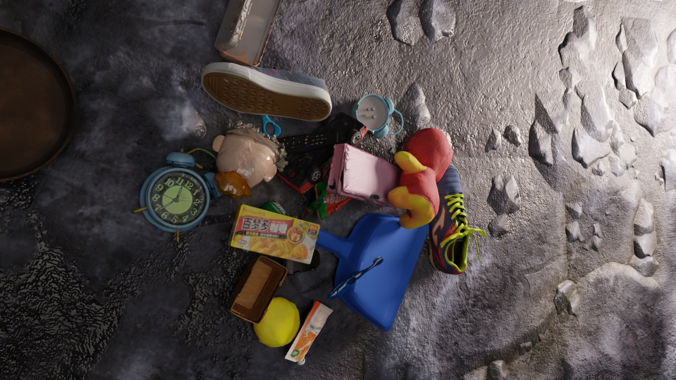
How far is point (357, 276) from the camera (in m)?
0.917
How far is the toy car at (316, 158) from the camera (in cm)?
92.6
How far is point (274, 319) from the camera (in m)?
0.896
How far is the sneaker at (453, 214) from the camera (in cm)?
105.1
